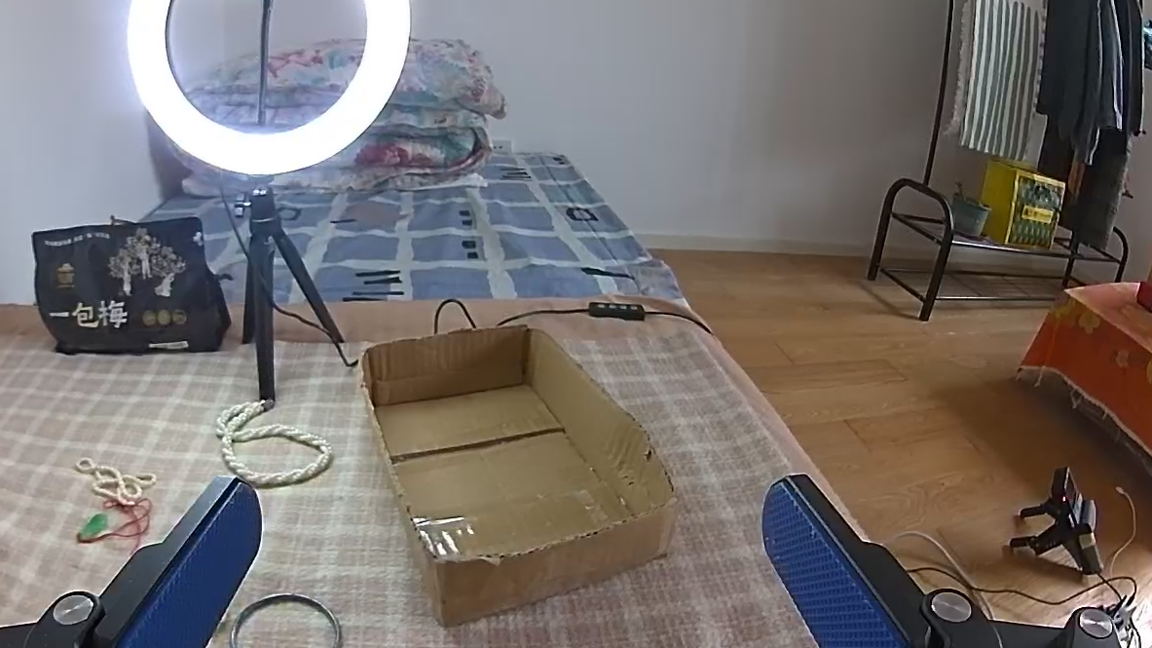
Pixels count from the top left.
Q: Scanning sideways across the image, starting from which edge, right or left, would the clothes rack at pixel (938, 232) turn up sooner?
A: Right
Q: Which side of the photo is the clothes rack at pixel (938, 232) on, right or left?
A: Right
